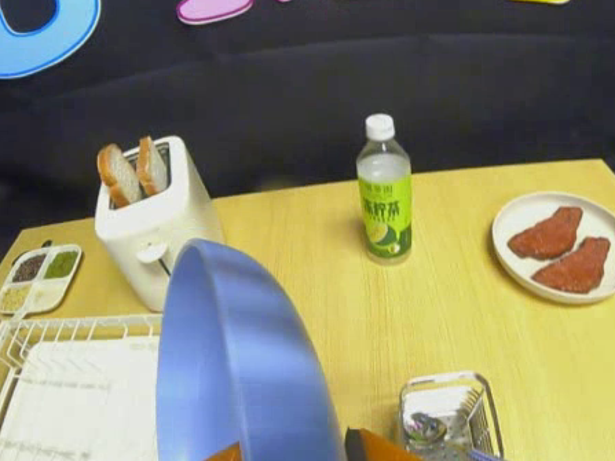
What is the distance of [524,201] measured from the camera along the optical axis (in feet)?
1.875

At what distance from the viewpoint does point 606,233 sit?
51.3 centimetres

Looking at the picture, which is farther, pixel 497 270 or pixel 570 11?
pixel 570 11

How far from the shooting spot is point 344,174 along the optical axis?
80.6 centimetres

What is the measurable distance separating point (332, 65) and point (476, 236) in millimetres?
366

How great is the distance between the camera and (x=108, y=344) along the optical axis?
1.688 ft

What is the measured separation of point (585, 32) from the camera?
616mm

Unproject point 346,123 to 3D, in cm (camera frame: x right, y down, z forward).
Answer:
(6.3, -20.6, 73.3)

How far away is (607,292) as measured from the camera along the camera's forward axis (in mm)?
427

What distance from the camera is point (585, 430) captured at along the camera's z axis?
1.075ft

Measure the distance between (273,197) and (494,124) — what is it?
16.76 inches

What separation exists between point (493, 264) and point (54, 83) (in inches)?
28.96

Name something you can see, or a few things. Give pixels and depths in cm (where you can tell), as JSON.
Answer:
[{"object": "white toaster", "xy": [150, 219], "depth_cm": 46.7}, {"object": "small metal basket", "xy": [451, 420], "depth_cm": 35.7}, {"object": "white wire dish rack", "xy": [32, 406]}, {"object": "blue plate", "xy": [242, 394], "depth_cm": 9.0}, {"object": "green-labelled bottle", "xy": [385, 193], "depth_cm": 48.1}]

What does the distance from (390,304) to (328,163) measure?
14.57 inches

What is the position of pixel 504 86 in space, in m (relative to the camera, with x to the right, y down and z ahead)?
(0.338, -0.293, 0.694)

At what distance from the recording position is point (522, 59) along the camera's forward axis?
65.9 centimetres

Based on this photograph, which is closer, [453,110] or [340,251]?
[340,251]

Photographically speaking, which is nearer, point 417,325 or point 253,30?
point 417,325
